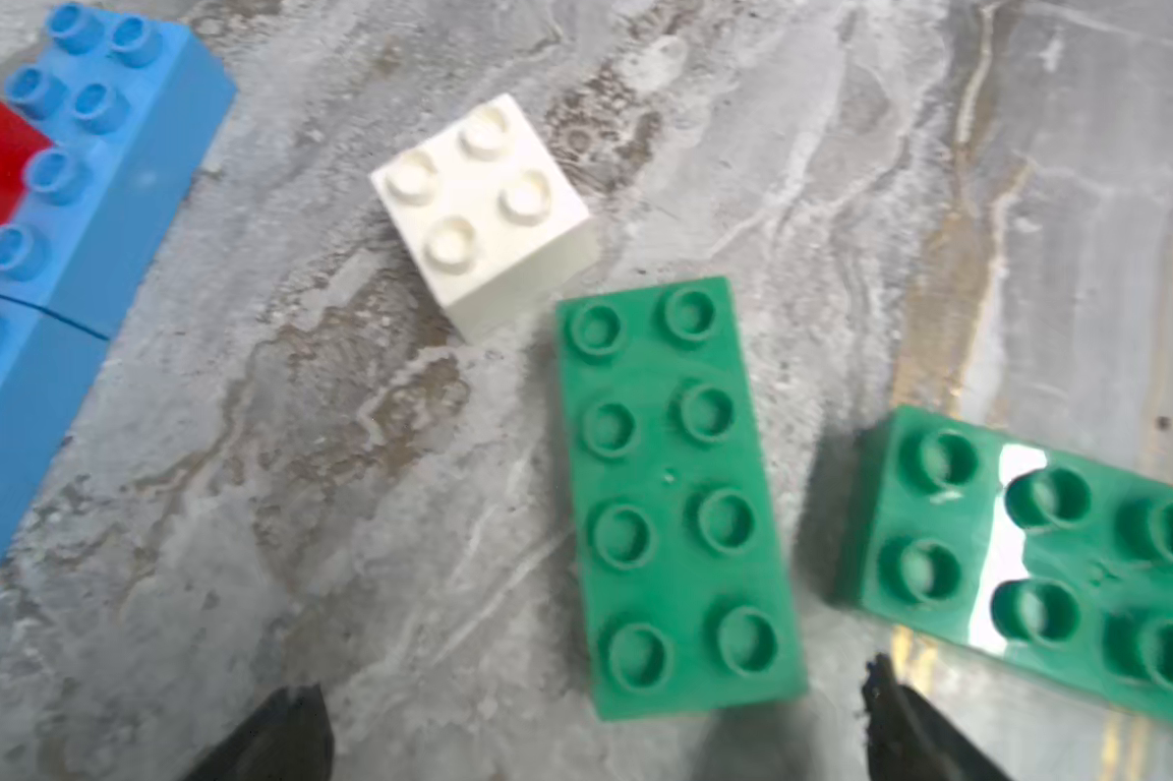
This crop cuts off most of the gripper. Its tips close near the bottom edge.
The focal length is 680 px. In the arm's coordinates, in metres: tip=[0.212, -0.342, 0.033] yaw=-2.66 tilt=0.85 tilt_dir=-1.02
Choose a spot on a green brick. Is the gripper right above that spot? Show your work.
Green brick: pixel (676, 494)
Where the gripper would land: (599, 726)
Error right in the image ≈ 0.013 m
Error up in the image ≈ 0.031 m
Image right, in the arm's axes = (cos(yaw), sin(yaw)) = (cos(-2.66), sin(-2.66)) = (-0.886, -0.463)
Image up, in the arm's axes = (-sin(yaw), cos(yaw)) = (0.463, -0.886)
Move = error right × image right + error up × image up = 0.013 × (-0.886, -0.463) + 0.031 × (0.463, -0.886) = (0.003, -0.033) m
New position = tip + move = (0.212, -0.342) + (0.003, -0.033) = (0.215, -0.375) m
Length of the move = √(0.003² + (-0.033)²) = 0.033 m
Lined up (within 0.02 m)? 0.033 ≥ 0.02, so no
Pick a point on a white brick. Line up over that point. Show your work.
White brick: pixel (482, 215)
Where the gripper would land: (599, 726)
Error right in the image ≈ -0.021 m
Error up in the image ≈ 0.079 m
Image right, in the arm's axes = (cos(yaw), sin(yaw)) = (cos(-2.66), sin(-2.66)) = (-0.886, -0.463)
Image up, in the arm's axes = (-sin(yaw), cos(yaw)) = (0.463, -0.886)
Move = error right × image right + error up × image up = -0.021 × (-0.886, -0.463) + 0.079 × (0.463, -0.886) = (0.055, -0.060) m
New position = tip + move = (0.212, -0.342) + (0.055, -0.060) = (0.267, -0.402) m
Length of the move = √(0.055² + (-0.060)²) = 0.081 m
Lined up to begin with (within 0.02 m)? 0.081 ≥ 0.02, so no
